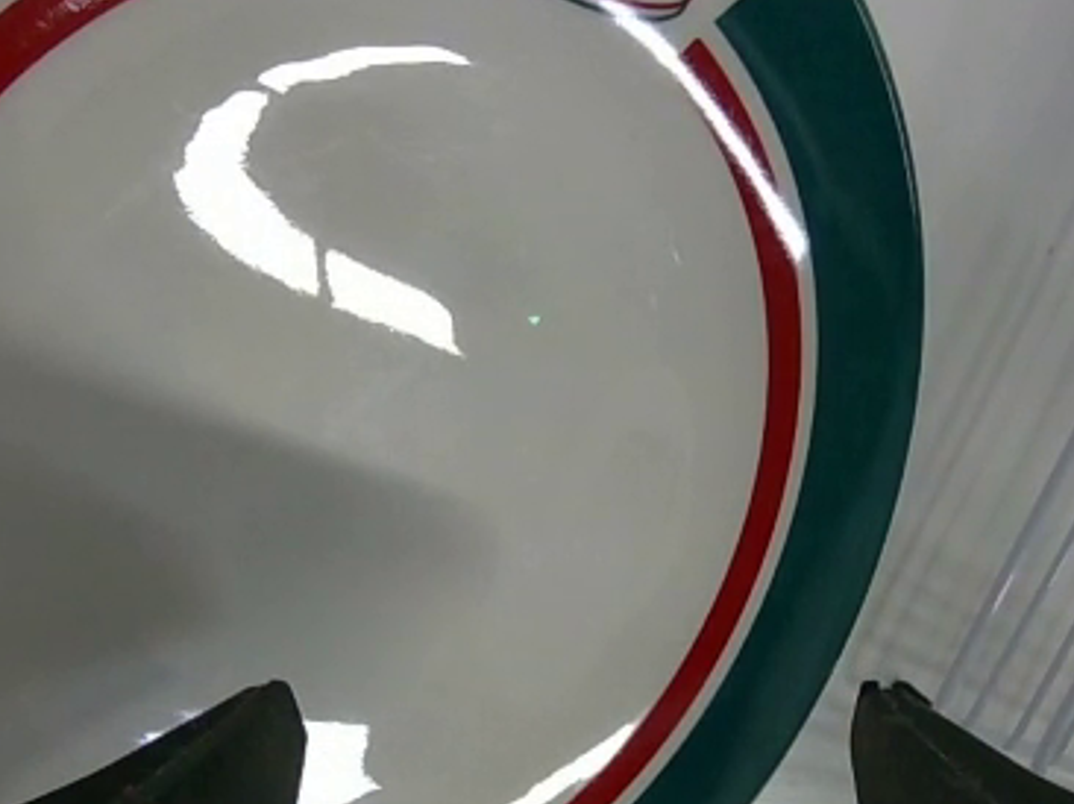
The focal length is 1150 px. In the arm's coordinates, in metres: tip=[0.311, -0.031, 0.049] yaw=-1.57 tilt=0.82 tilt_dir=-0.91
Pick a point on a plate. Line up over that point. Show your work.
Plate: pixel (365, 286)
Going straight down, the gripper lands at: (394, 602)
Error right in the picture ≈ -0.001 m
Error up in the picture ≈ 0.049 m
Picture right, in the arm's axes = (cos(yaw), sin(yaw)) = (cos(-1.57), sin(-1.57)) = (0.001, -1.000)
Picture up, in the arm's axes = (-sin(yaw), cos(yaw)) = (1.000, 0.001)
Move = error right · picture right + error up · picture up = -0.001 · (0.001, -1.000) + 0.049 · (1.000, 0.001) = (0.049, 0.001) m
Goal = tip + move = (0.311, -0.031) + (0.049, 0.001) = (0.360, -0.030) m
Length of the move = √(0.049² + 0.001²) = 0.049 m
Lined up before moving (within 0.02 m)? 0.049 ≥ 0.02, so no
